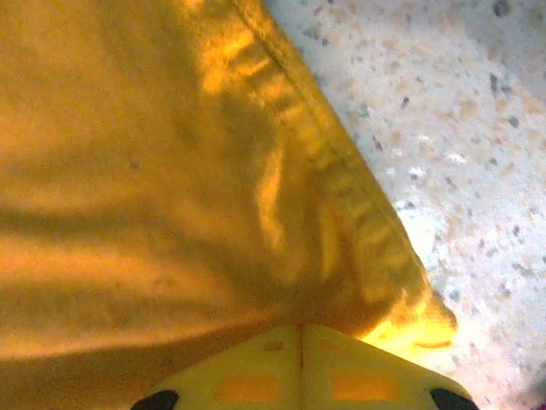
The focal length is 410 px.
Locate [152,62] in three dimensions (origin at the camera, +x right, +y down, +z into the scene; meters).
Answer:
(-0.023, -0.027, 0.077)

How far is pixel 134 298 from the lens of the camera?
94 millimetres

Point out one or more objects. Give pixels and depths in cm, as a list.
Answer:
- mustard-orange t-shirt (117, 148): 8.3 cm

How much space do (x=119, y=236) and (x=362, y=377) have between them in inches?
2.24

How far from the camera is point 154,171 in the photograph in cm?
8.5

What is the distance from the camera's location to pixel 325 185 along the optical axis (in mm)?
85

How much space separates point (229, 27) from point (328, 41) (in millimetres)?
19

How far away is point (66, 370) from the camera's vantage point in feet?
0.332

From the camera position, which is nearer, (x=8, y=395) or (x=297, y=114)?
(x=297, y=114)

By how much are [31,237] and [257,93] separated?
5.6cm

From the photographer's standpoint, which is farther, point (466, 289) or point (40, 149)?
point (466, 289)

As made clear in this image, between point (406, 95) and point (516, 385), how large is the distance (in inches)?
3.82

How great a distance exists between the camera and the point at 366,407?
59mm

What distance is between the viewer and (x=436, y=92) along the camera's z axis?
0.083 m

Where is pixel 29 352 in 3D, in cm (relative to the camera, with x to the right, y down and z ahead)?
(-5.6, 3.4, 9.8)

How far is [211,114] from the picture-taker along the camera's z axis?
8.0 centimetres

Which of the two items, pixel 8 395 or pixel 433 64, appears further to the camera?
pixel 8 395

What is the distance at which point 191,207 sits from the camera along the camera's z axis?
87 mm
